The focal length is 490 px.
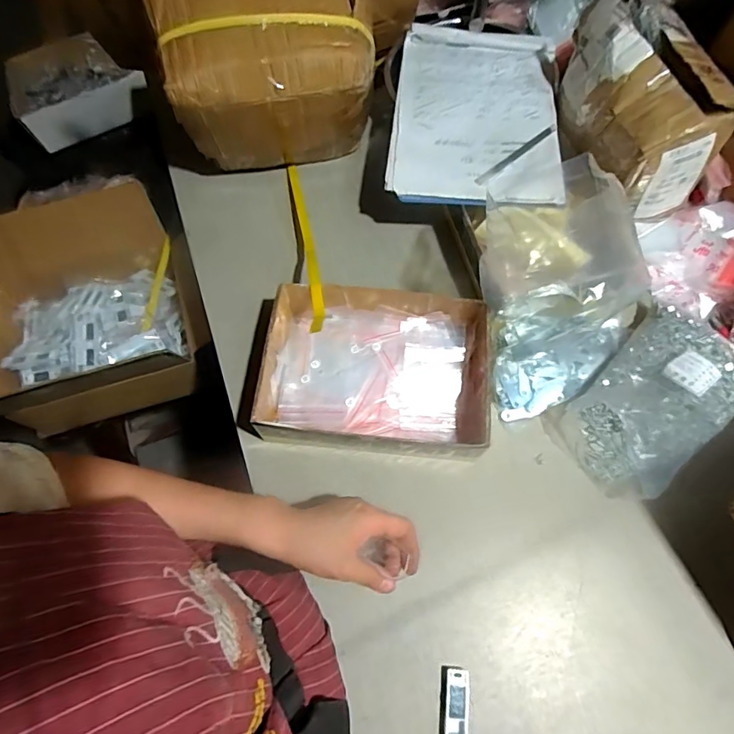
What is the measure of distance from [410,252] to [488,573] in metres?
0.42

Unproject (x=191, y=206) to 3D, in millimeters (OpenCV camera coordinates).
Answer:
(-250, -229, 693)

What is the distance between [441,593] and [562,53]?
2.459ft

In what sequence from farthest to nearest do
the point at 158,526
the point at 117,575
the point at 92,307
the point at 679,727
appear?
the point at 92,307 → the point at 679,727 → the point at 158,526 → the point at 117,575

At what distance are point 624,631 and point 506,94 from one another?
2.175 ft

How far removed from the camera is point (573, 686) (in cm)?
47.4

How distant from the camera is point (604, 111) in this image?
591 mm

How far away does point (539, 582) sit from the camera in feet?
1.68

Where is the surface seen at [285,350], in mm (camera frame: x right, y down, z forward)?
(-100, -20, 597)

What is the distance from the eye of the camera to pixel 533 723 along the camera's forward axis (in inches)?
18.25

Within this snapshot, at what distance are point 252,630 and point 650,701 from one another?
1.334ft

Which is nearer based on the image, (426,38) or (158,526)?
(158,526)

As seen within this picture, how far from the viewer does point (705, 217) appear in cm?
65.8

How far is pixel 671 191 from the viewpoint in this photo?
2.036 feet

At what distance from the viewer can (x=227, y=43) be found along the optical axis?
1.798 ft

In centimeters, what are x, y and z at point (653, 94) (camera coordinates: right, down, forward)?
(32.9, -31.3, 56.0)

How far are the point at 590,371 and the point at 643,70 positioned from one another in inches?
13.86

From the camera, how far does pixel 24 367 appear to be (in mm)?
791

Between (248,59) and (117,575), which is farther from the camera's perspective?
(248,59)

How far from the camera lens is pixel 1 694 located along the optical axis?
7.56 inches

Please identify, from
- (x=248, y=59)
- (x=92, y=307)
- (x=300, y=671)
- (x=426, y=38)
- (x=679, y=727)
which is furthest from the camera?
(x=92, y=307)

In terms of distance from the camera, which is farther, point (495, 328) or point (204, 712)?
point (495, 328)

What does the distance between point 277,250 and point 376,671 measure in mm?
526
